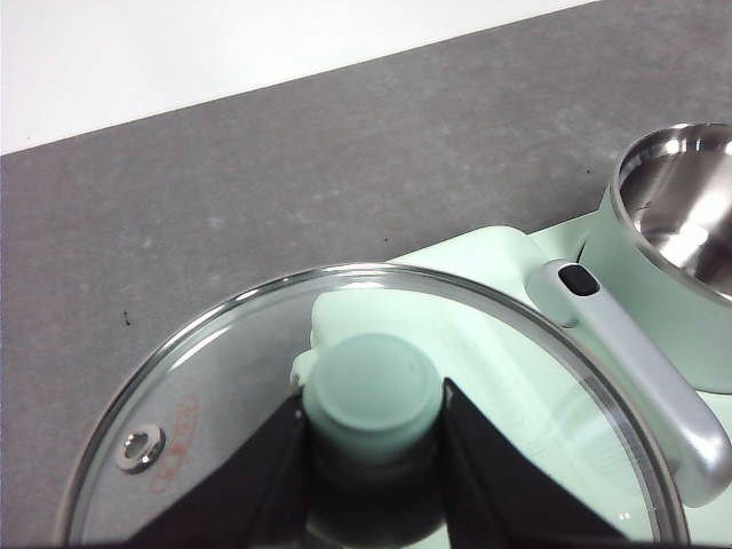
After a left-right mirror of this image, would the lid sit in the left or right half?
A: left B: right
B
To drag a cursor across this photo from the mint-green knob to the lid, which way would you move the mouse, right or left?
A: right B: left
B
In a depth map where nearer surfaces are rendered brighter, which of the lid or the mint-green knob would appear brighter?
A: the lid B: the mint-green knob
B
If a ripple spread out evenly in all directions from the camera, which object would it pass second, the mint-green knob or the lid?
A: the lid B: the mint-green knob
A
